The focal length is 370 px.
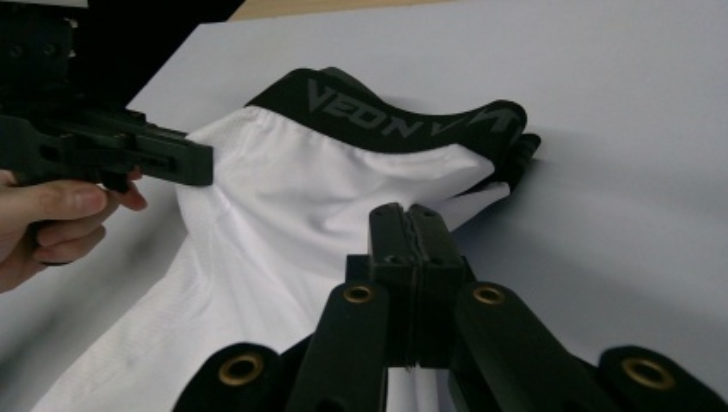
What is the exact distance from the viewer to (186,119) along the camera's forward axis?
39.7cm

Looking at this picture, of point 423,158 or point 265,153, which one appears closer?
point 423,158

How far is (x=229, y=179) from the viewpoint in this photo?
0.632ft

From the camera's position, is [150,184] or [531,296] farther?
[150,184]

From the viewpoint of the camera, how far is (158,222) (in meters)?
0.31

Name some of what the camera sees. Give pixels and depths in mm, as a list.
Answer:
- matt black elastic waistband [404,121]: 186 mm

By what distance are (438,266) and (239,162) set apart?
0.14m

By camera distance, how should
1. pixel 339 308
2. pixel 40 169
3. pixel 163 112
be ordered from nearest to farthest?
pixel 339 308, pixel 40 169, pixel 163 112

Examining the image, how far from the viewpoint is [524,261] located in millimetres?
149

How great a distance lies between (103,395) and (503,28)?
32.8 cm

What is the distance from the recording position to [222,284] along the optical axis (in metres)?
0.21

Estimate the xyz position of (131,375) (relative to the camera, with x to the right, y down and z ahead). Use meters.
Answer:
(-0.137, 0.100, 0.218)

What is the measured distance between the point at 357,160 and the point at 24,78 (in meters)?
0.20

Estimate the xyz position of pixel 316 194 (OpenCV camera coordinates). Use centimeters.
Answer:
(-2.1, -0.5, 17.1)

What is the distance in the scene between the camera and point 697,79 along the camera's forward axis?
155 mm

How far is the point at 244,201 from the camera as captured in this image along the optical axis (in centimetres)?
18.6

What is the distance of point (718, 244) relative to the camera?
122 millimetres

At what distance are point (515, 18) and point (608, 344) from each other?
19.6 centimetres
